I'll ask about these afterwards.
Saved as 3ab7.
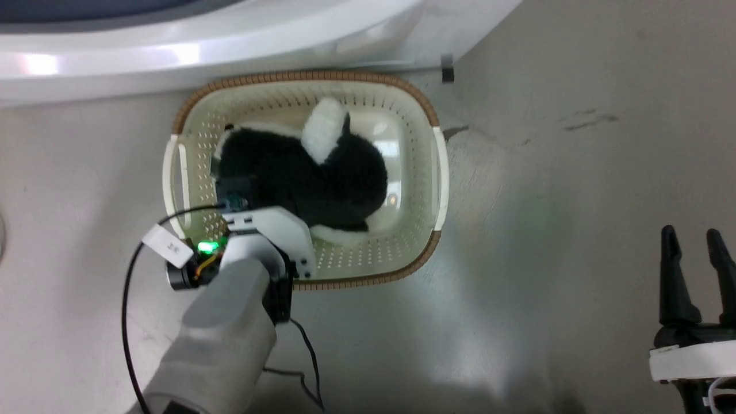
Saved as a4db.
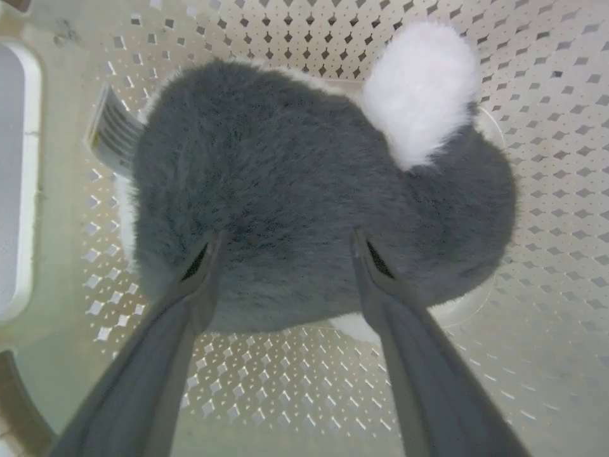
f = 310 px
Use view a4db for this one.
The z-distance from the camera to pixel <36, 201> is 106mm.
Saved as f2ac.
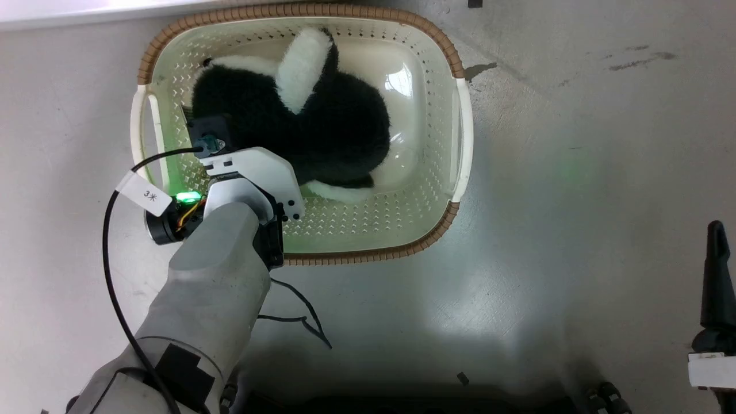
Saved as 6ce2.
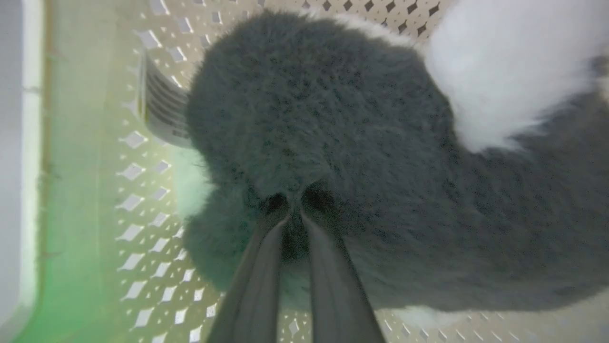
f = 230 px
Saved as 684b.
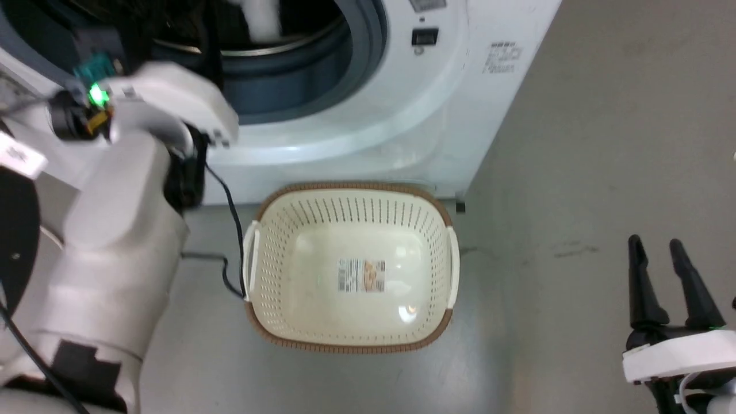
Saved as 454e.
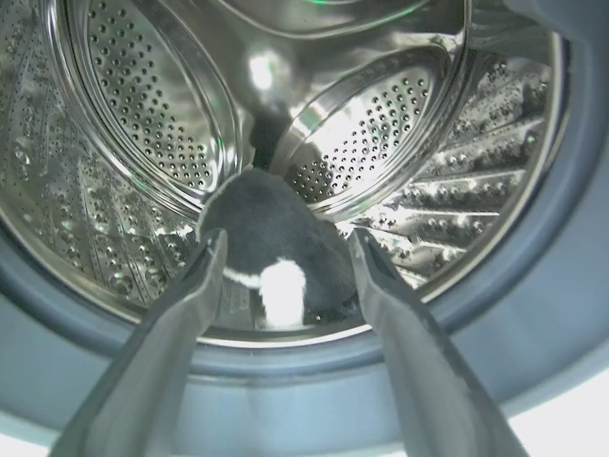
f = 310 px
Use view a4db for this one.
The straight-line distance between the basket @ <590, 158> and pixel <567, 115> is 30mm.
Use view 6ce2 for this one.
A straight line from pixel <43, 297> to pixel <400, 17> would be 211mm long.
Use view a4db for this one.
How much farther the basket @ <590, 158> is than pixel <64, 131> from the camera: 78mm.
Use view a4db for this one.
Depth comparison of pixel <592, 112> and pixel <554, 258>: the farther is pixel <554, 258>.
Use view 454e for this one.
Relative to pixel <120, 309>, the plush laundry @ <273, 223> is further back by 117mm.
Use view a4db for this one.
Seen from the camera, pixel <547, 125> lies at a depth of 210mm.
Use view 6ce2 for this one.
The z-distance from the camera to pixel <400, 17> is 147mm.
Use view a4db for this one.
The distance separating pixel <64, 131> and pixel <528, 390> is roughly 273mm.
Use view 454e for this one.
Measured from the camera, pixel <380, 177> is 458mm away.
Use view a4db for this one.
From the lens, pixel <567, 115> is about 195mm away.
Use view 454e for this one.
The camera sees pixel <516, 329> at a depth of 168mm.
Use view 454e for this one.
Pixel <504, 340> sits 171mm from the camera.
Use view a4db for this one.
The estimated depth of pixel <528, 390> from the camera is 186mm.
